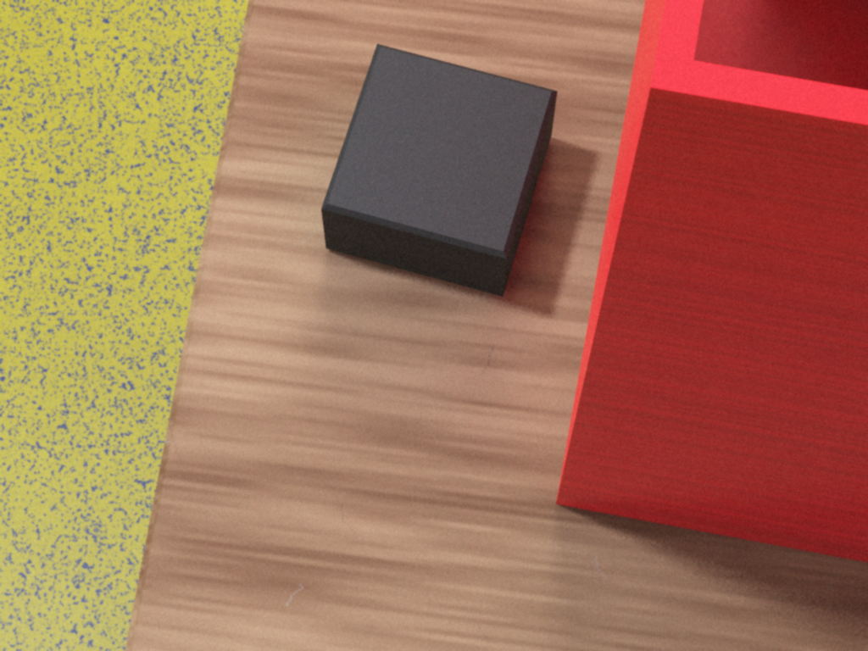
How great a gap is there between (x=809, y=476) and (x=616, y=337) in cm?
7.8

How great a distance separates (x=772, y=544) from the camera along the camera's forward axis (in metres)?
0.482

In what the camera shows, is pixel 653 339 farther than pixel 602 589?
No

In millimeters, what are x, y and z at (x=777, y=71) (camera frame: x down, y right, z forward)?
(-66, 89, 522)

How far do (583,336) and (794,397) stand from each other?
12.1 centimetres

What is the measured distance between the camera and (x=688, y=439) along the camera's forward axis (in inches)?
16.53

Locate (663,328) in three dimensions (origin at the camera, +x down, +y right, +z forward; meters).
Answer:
(0.001, 0.041, 0.364)

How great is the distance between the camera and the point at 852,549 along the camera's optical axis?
0.473 metres

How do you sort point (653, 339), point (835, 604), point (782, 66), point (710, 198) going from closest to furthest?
point (710, 198), point (653, 339), point (835, 604), point (782, 66)

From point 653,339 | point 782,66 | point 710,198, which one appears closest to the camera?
point 710,198

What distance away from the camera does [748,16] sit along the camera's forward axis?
528 millimetres

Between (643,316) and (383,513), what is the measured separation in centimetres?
14.2

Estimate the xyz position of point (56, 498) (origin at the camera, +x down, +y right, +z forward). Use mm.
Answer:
(125, -271, 1450)

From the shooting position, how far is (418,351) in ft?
1.636

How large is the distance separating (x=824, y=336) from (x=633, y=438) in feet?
0.267

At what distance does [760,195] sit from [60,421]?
47.73 inches

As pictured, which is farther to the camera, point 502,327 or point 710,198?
point 502,327

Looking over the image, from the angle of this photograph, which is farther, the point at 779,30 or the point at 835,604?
the point at 779,30

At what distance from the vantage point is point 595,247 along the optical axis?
0.509 metres

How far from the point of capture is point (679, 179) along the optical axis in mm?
305

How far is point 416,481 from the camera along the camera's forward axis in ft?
1.599

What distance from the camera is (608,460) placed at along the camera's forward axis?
0.445m

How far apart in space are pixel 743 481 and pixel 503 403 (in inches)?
2.98
